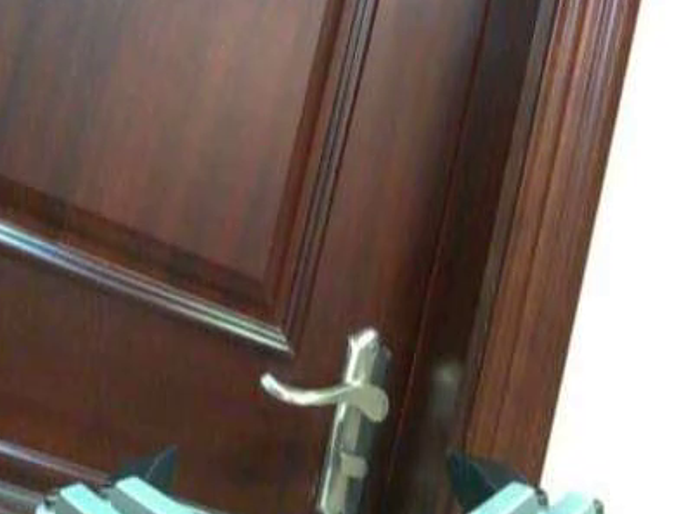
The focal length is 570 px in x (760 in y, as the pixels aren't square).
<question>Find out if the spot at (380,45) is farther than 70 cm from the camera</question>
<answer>no</answer>
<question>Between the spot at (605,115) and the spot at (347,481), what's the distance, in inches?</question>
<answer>approx. 13.0 in</answer>
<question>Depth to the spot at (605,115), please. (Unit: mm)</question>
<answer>approx. 499 mm</answer>
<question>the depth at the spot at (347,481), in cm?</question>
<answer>approx. 53.4 cm</answer>
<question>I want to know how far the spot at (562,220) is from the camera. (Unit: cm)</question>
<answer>approx. 48.9 cm</answer>
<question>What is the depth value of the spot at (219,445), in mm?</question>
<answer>approx. 512 mm</answer>
